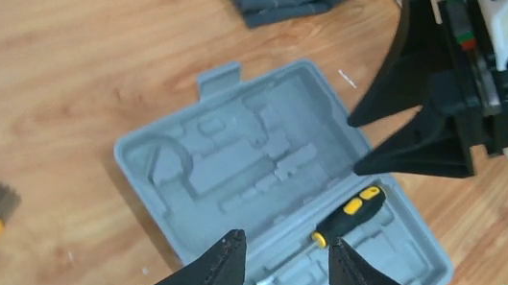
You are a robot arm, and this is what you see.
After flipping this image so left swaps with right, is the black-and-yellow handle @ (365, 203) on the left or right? left
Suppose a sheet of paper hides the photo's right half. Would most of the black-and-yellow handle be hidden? yes
